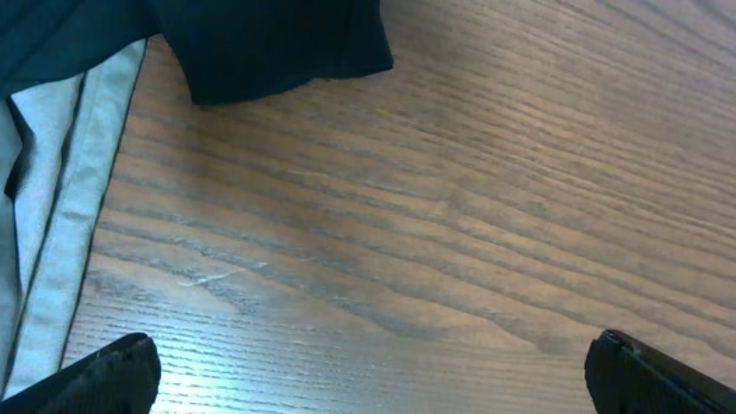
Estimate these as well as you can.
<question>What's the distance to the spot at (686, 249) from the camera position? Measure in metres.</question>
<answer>I'd estimate 0.275 m.</answer>
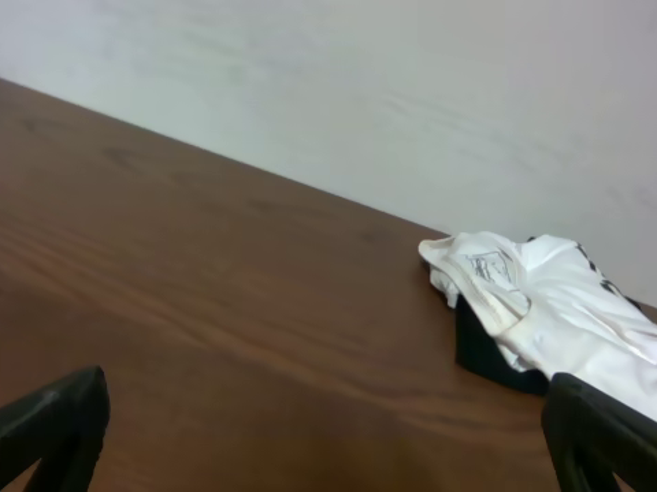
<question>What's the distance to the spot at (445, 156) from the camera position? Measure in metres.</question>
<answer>I'd estimate 0.573 m.</answer>
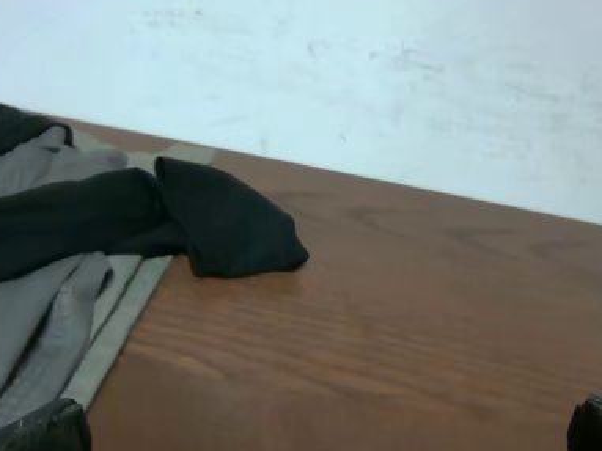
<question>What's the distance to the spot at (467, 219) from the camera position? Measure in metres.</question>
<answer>I'd estimate 0.576 m.</answer>
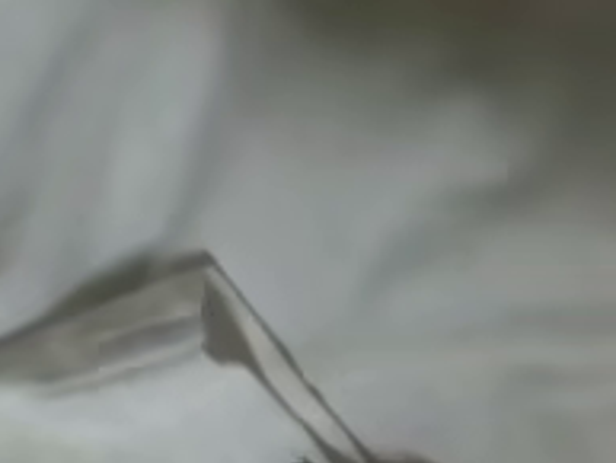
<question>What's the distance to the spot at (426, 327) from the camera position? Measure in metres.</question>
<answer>I'd estimate 0.183 m.</answer>
